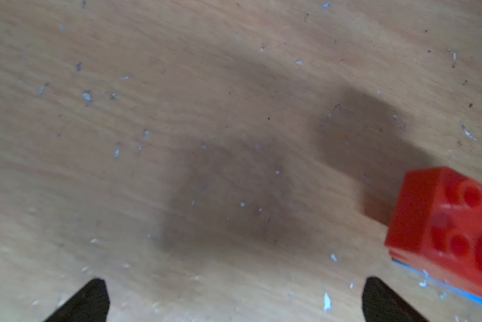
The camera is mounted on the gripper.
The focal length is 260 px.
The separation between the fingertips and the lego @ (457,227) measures 0.090 m.
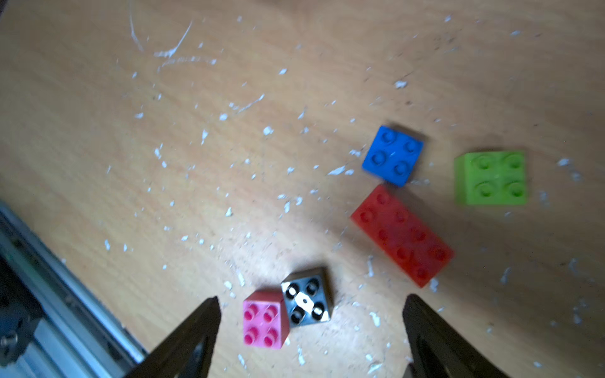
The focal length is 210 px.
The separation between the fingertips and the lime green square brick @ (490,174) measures 0.136 m.
